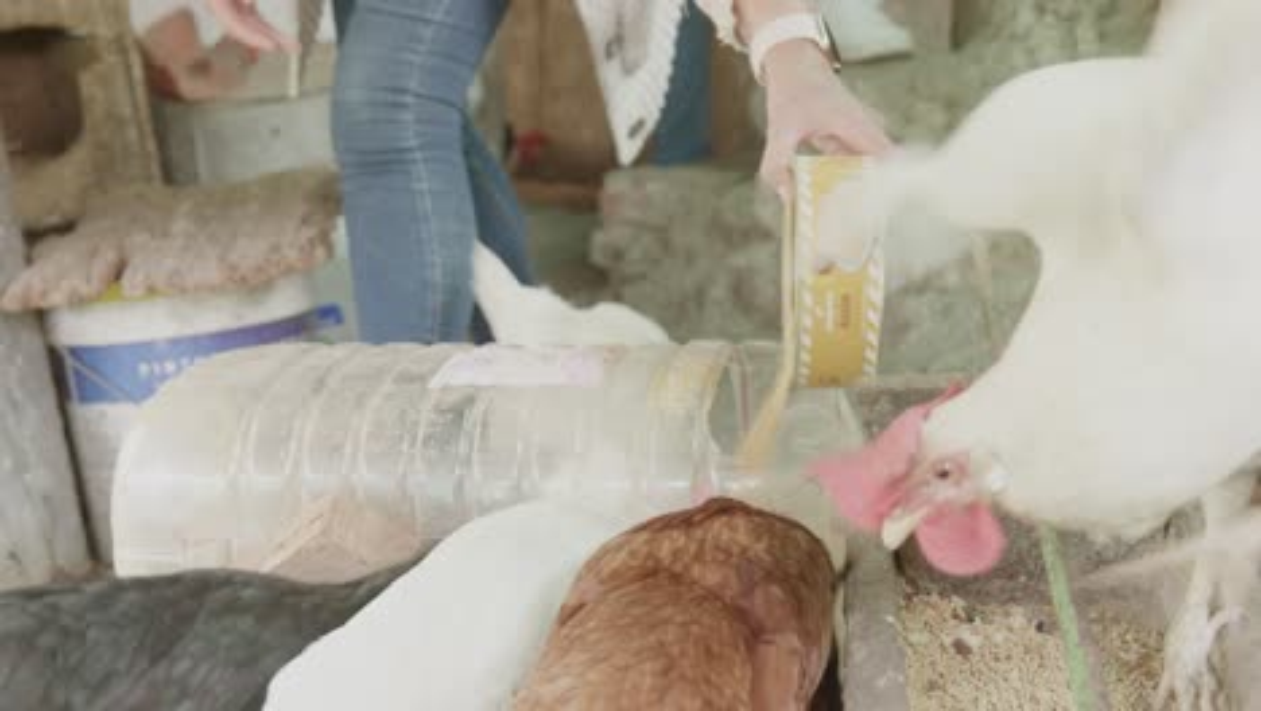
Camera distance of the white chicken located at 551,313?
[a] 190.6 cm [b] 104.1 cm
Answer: [a] 190.6 cm
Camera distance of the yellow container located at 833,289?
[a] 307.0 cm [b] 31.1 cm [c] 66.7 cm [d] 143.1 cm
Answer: [d] 143.1 cm
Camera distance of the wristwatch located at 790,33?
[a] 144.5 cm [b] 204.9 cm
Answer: [a] 144.5 cm
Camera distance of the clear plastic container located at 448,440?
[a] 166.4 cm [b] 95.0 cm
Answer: [a] 166.4 cm
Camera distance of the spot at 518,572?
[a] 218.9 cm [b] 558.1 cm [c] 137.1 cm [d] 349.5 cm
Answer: [c] 137.1 cm
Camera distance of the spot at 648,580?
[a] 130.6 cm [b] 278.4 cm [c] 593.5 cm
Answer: [a] 130.6 cm
